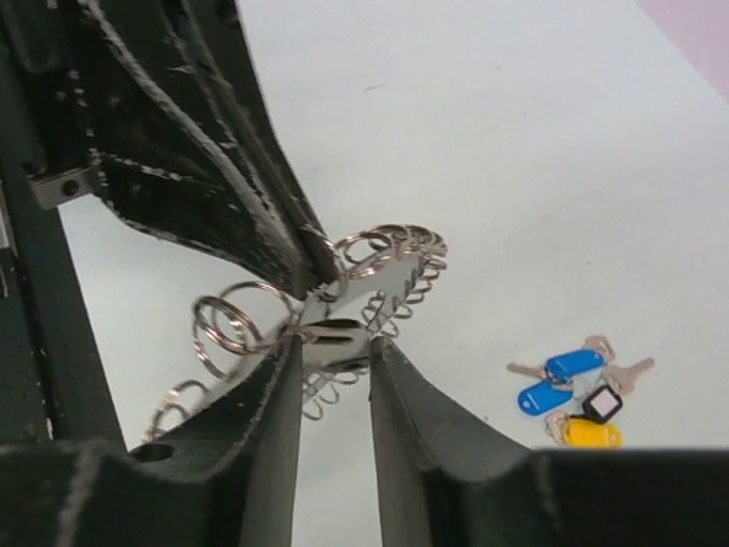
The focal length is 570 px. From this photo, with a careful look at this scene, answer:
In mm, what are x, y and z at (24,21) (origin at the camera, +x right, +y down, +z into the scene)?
(-91, -68, 148)

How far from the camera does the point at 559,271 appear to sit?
1.659 feet

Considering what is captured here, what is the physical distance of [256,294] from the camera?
0.444m

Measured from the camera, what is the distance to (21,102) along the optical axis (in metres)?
0.168

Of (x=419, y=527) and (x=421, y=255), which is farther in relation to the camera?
(x=421, y=255)

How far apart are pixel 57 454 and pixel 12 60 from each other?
16.7cm

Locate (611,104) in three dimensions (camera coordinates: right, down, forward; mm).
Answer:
(265, -182, 621)

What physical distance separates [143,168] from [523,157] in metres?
0.456

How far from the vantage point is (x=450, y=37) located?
0.628 meters

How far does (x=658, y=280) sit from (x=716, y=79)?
0.983ft

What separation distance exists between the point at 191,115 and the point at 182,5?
0.032 metres

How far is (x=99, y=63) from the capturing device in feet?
0.526

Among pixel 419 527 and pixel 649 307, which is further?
pixel 649 307

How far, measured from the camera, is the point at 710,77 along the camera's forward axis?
2.188ft

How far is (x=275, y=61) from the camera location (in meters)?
0.565

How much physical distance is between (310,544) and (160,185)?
0.282 meters

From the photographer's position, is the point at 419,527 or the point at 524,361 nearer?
the point at 419,527

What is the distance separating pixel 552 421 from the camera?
0.436 meters

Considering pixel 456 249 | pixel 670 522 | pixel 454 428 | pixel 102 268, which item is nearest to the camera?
pixel 670 522

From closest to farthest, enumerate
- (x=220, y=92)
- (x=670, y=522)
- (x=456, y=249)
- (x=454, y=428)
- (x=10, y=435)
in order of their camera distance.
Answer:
(x=670, y=522) → (x=454, y=428) → (x=220, y=92) → (x=10, y=435) → (x=456, y=249)

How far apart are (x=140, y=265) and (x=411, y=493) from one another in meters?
0.412

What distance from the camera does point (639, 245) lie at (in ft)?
1.759

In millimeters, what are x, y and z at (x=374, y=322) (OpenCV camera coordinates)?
(3, 15, 172)
